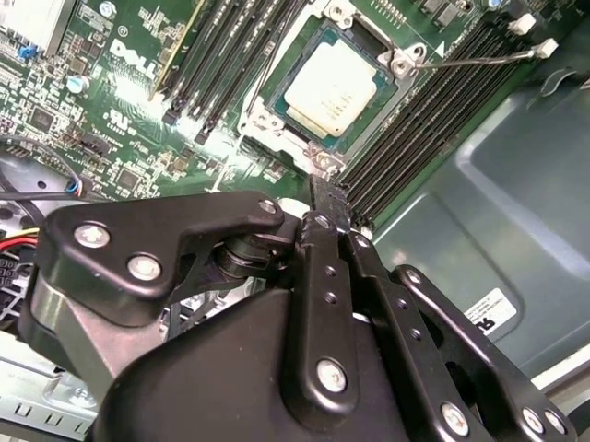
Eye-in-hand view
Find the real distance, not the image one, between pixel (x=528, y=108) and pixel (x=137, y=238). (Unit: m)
Just about 0.227m.
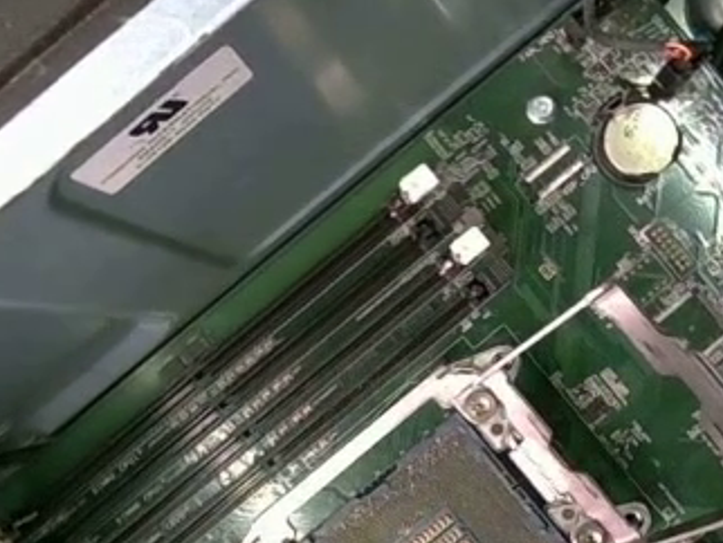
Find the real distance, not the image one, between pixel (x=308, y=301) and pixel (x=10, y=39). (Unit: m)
Just about 0.151m.
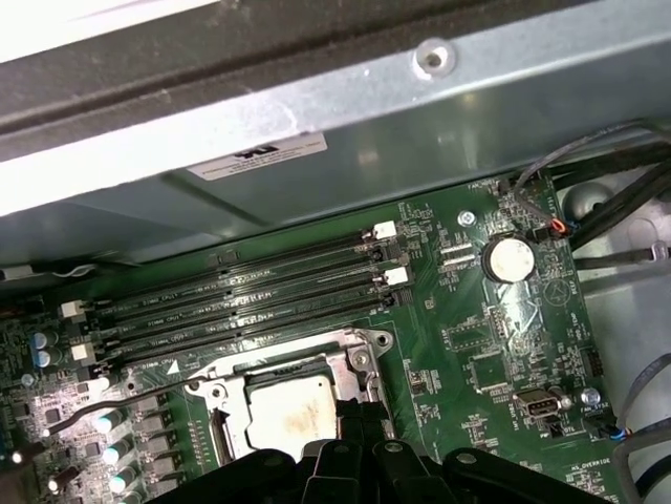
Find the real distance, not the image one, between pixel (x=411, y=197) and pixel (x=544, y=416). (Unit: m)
Just about 0.115m.
